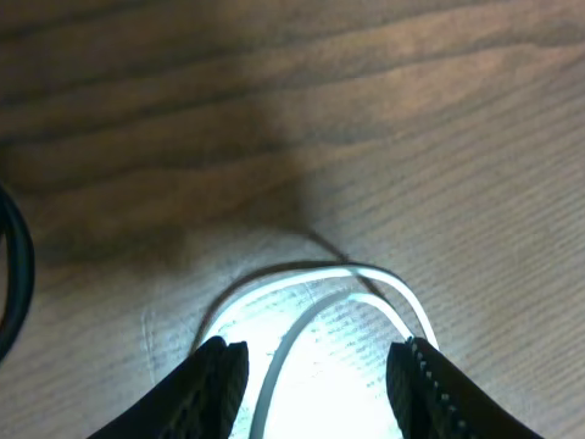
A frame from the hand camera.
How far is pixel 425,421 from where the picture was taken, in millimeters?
Its depth is about 79 mm.
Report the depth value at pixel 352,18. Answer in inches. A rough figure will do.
Depth: 5 in.
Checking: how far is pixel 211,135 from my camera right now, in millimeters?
Pixel 211,135 sits about 119 mm away.
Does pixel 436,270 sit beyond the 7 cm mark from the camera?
yes
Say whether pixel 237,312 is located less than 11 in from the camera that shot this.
yes
